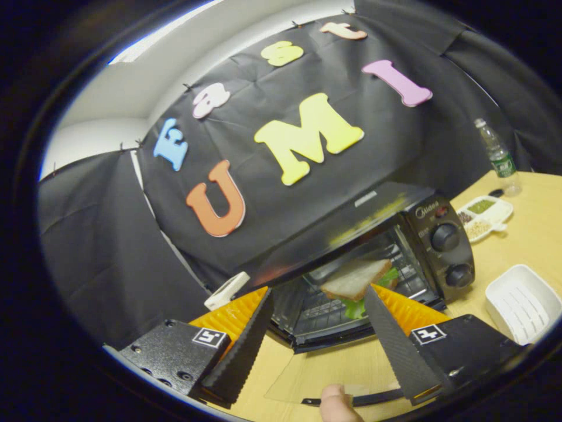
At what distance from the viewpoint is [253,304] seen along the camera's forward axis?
0.12 metres

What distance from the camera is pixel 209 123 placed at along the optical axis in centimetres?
78.6

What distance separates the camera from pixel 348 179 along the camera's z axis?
1.971 ft

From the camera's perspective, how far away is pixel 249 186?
29.27 inches

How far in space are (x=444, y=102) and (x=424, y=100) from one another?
0.10 meters

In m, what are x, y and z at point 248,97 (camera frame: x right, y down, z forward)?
(-0.173, -0.574, 0.701)

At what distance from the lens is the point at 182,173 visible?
0.86 metres

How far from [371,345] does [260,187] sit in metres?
0.66

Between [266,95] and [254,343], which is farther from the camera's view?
[266,95]

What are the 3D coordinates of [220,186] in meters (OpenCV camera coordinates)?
(-0.267, -0.119, 0.793)

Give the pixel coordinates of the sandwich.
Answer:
[357, 279]

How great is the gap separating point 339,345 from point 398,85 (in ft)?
2.98

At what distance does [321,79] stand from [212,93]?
1.837 ft

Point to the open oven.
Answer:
[371,251]

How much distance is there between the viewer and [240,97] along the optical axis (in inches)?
28.10

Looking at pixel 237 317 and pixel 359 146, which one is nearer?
pixel 237 317

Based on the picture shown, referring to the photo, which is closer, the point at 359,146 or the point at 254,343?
the point at 254,343

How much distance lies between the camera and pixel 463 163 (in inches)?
16.63

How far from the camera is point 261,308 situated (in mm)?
116
